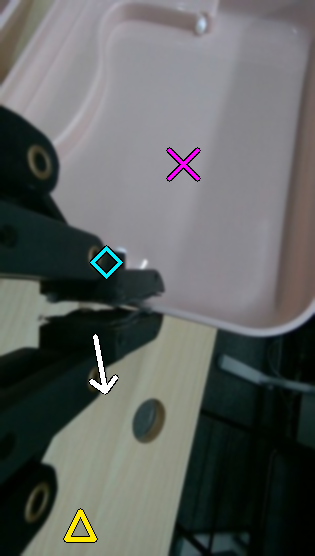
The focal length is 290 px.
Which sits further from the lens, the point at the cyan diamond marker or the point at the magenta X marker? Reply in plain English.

The point at the magenta X marker lies farther out.

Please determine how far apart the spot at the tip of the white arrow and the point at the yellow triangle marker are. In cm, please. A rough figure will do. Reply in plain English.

~12 centimeters

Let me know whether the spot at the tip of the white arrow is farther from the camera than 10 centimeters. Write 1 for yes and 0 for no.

1

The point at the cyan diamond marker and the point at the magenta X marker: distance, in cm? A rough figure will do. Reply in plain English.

Somewhere around 12 centimeters.

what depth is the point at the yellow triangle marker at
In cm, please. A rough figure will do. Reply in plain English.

Somewhere near 27 centimeters.

